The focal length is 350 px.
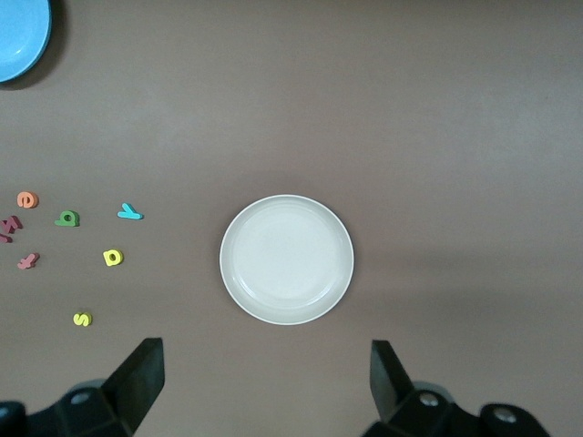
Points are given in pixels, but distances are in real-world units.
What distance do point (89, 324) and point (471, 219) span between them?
0.627 metres

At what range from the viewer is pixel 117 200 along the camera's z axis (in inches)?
21.31

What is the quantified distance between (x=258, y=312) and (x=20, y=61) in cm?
50.7

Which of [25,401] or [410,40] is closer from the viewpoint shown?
[410,40]

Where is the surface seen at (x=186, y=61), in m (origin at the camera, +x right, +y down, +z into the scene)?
(-0.157, -0.231, 0.511)

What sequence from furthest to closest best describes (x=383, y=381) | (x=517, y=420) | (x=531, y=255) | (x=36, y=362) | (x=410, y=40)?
(x=36, y=362) → (x=531, y=255) → (x=410, y=40) → (x=383, y=381) → (x=517, y=420)

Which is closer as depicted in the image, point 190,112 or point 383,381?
point 383,381

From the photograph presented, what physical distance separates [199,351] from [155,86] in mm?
420

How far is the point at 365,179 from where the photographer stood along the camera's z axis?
1.732 feet

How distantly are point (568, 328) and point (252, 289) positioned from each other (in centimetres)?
50.2

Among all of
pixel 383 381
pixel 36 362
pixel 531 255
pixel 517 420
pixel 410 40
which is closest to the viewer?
pixel 517 420

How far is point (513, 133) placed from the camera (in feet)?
1.685

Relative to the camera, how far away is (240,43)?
1.660 feet

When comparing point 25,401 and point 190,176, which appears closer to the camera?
point 190,176

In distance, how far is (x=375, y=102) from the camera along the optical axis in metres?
0.513

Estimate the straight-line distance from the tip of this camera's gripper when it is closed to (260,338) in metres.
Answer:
0.426

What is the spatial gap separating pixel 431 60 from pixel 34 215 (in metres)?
0.646

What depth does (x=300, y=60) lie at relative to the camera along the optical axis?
507 mm

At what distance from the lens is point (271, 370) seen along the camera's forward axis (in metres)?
0.574

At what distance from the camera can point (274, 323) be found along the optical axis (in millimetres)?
564

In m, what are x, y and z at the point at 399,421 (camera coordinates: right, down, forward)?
(0.029, 0.055, 0.095)

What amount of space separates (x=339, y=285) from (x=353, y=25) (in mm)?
378

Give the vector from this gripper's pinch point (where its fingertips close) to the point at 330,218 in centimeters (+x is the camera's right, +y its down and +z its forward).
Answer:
(6.4, -6.1, 35.6)

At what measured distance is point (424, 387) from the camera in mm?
569

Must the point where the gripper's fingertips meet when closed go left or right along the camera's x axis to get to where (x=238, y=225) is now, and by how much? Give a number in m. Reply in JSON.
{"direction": "left", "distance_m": 0.072}

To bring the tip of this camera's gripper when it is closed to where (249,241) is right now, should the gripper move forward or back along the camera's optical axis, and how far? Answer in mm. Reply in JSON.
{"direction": "forward", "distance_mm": 373}

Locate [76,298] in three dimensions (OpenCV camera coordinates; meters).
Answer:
(-0.351, 0.127, 0.565)
